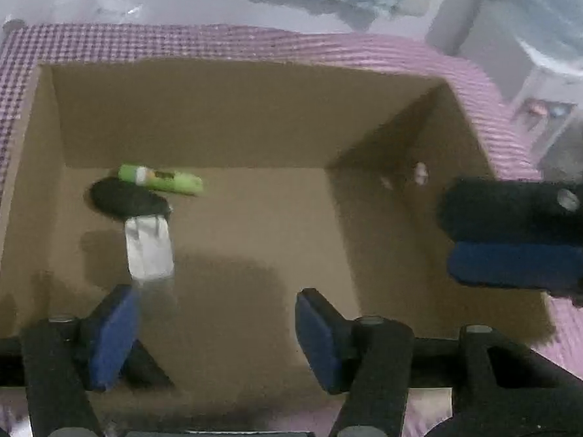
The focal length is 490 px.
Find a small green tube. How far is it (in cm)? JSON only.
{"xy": [163, 181], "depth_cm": 37.4}
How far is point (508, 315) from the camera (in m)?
0.266
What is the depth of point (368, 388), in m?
0.074
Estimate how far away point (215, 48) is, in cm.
50.2
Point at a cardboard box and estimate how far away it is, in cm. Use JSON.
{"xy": [308, 157], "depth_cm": 40.7}
